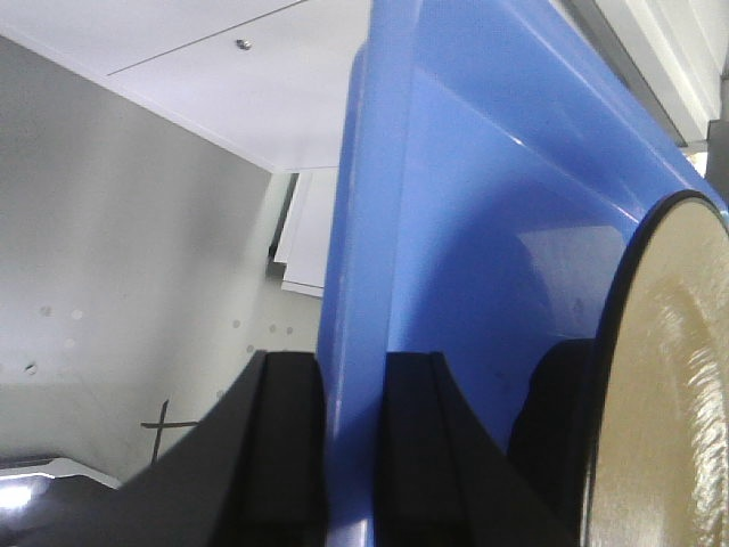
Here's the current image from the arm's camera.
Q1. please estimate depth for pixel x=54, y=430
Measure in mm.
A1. about 1068 millimeters

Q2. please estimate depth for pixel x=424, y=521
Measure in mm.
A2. about 66 millimeters

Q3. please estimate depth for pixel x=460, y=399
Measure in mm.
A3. about 93 millimeters

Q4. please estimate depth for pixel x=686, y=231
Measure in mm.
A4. about 194 millimeters

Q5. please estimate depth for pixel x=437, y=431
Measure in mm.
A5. about 86 millimeters

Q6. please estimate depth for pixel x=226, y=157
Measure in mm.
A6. about 1297 millimeters

